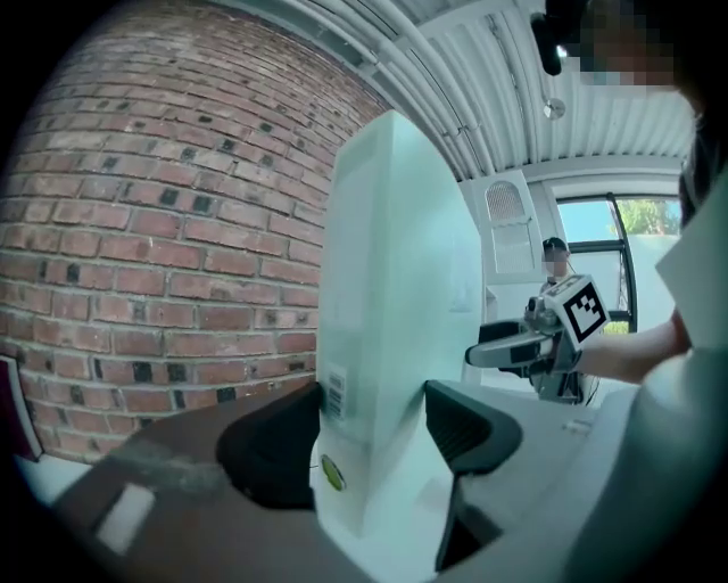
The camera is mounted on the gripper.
Estimate the camera's range to the pale green flat board located at (387, 285). Round it.
~6 centimeters

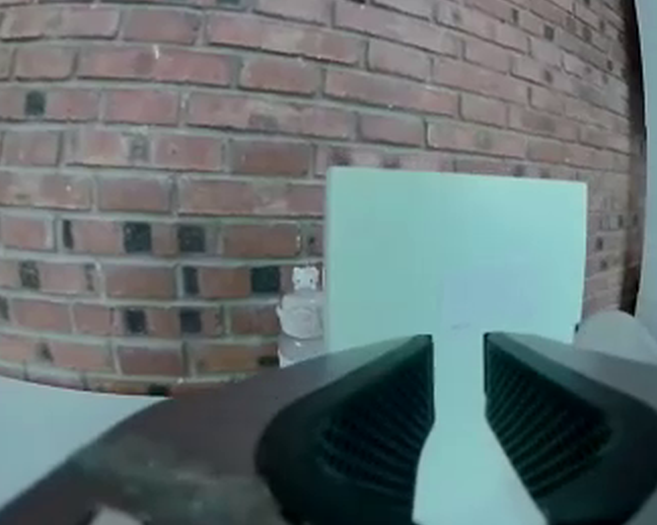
Estimate the camera's range to the point at (518, 53). Round it.
~43 centimeters

